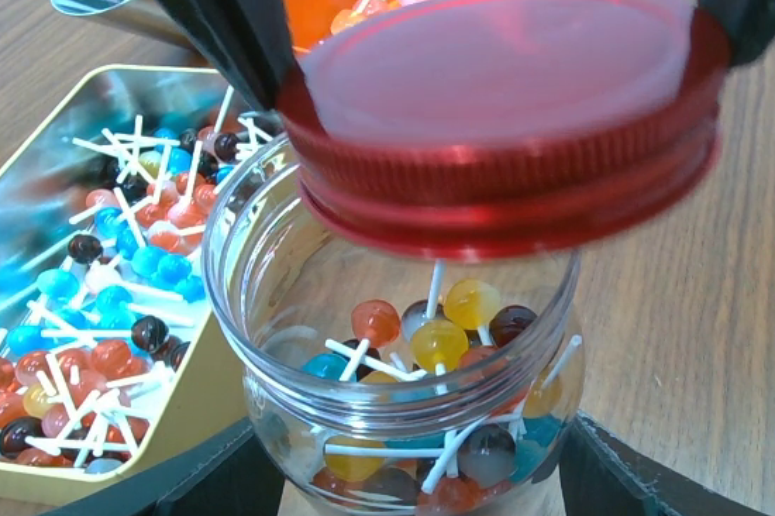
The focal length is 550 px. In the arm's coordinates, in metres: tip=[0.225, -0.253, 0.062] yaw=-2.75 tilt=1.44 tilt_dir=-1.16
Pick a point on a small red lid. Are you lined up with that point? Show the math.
Small red lid: at (492, 121)
Where the gripper would land, going straight down: (425, 420)
Offset right in the image ≈ 0.020 m
Offset up in the image ≈ -0.007 m, after correcting for the viewing angle (in raw pixels, the point is above the landing spot)
Image right, in the arm's axes = (cos(yaw), sin(yaw)) = (cos(-2.75), sin(-2.75)) = (-0.924, -0.382)
Image up, in the arm's axes = (-sin(yaw), cos(yaw)) = (0.382, -0.924)
Move = offset right * image right + offset up * image up = 0.020 * (-0.924, -0.382) + (-0.007) * (0.382, -0.924) = (-0.021, -0.001) m
New position = tip + move = (0.225, -0.253) + (-0.021, -0.001) = (0.204, -0.254) m
Distance to move = sqrt((-0.021)^2 + (-0.001)^2) = 0.021 m
Lined up (within 0.02 m)? 0.021 >= 0.02, so no
